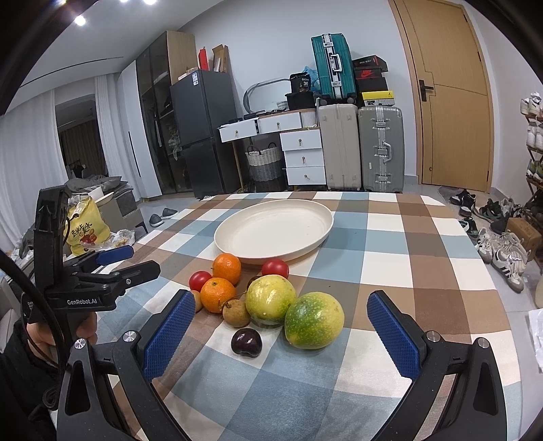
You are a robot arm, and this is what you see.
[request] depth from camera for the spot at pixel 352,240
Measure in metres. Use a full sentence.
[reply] The distance between the lens and the spot at pixel 352,240 is 0.307 metres.
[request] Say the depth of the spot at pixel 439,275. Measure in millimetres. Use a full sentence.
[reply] In this image, the depth of the spot at pixel 439,275 is roughly 201 millimetres.
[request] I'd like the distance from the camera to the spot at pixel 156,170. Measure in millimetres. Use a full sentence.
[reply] From where the picture was taken, the spot at pixel 156,170 is about 2662 millimetres away.
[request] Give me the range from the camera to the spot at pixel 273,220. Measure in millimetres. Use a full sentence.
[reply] Looking through the camera, the spot at pixel 273,220 is about 401 millimetres away.
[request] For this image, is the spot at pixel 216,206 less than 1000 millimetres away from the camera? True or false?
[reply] True.
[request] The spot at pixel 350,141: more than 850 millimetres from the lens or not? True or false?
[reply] True.
